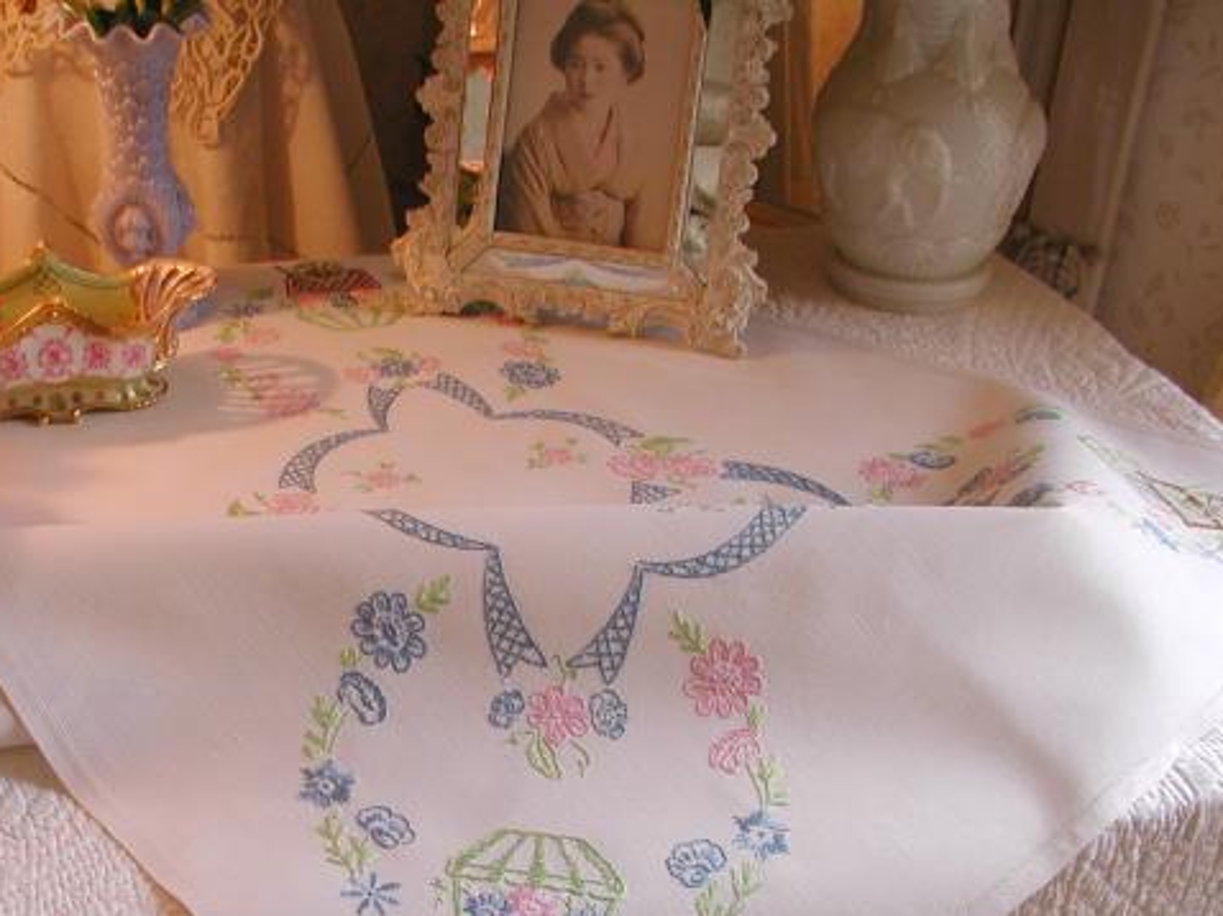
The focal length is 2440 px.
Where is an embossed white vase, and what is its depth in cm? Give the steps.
Location: (139, 142)
Edge pixels: (126, 26), (144, 259)
Size in pixels = √((144 − 126)² + (259 − 26)²) = 234 px
Real size ≈ 16.4 cm
Distance from the camera = focal length × real size / size in pixels = 2440 × 16.4 / 234 = 171.0 cm
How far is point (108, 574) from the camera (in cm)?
133.5
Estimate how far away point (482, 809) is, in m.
1.303
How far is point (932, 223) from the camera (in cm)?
179.2
